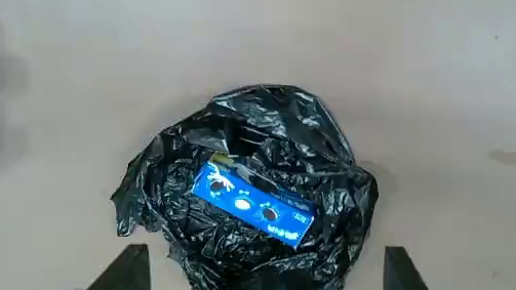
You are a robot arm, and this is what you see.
Q: In actual dimensions, is the black bag at pixel column 299, row 150 or the blue snack at pixel column 252, row 199 shorter in length?
A: blue snack
Q: Down or up in the picture: which way must the blue snack at pixel column 252, row 199 go to end up at the black bag at pixel column 299, row 150?
A: up
